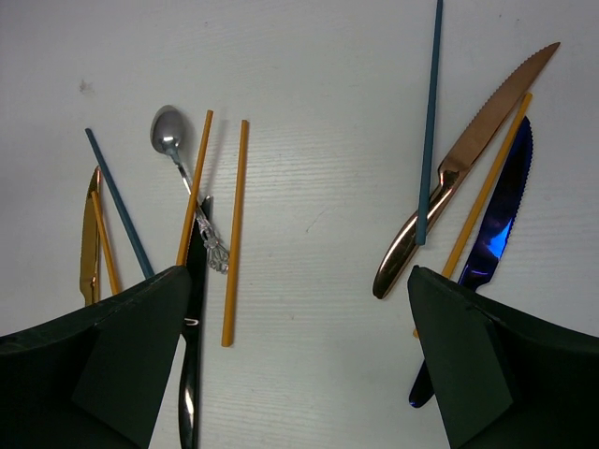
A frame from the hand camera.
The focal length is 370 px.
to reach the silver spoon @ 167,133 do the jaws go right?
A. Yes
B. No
B
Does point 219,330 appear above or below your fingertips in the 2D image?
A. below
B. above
A
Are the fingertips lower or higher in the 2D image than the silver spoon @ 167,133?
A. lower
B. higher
A
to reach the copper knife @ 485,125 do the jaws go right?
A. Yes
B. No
A
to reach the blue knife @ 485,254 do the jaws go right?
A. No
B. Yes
B
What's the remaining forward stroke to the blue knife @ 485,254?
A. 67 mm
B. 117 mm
A
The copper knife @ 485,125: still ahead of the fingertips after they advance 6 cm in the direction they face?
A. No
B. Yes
B
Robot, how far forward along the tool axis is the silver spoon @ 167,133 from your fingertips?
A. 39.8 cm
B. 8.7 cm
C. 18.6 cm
C
